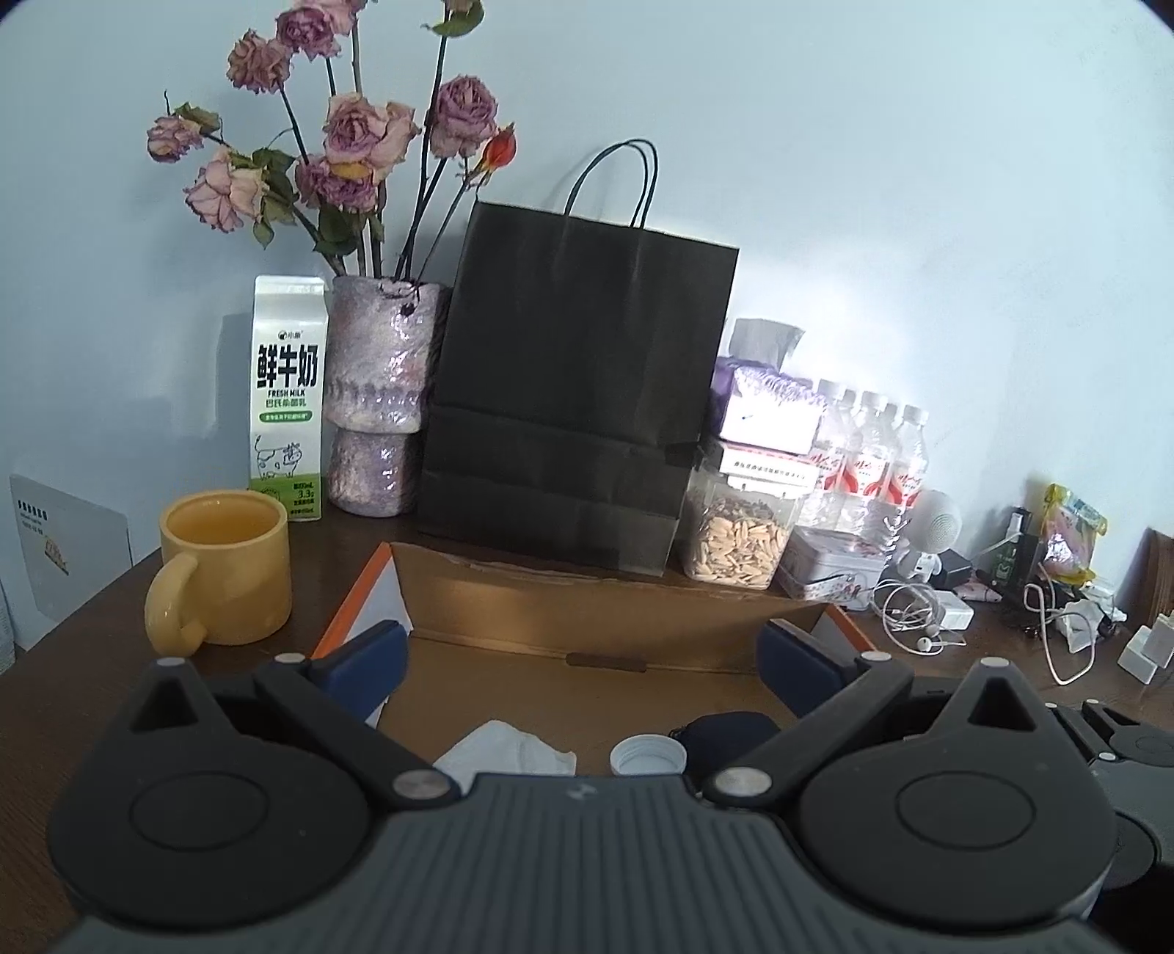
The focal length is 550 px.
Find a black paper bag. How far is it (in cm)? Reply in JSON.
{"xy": [577, 382], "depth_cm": 49.9}
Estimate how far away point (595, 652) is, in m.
0.380
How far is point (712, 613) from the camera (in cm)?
37.6
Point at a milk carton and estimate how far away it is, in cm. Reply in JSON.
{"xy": [288, 401], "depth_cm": 44.5}
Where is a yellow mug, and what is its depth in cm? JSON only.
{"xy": [224, 569], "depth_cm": 28.2}
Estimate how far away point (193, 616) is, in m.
0.274
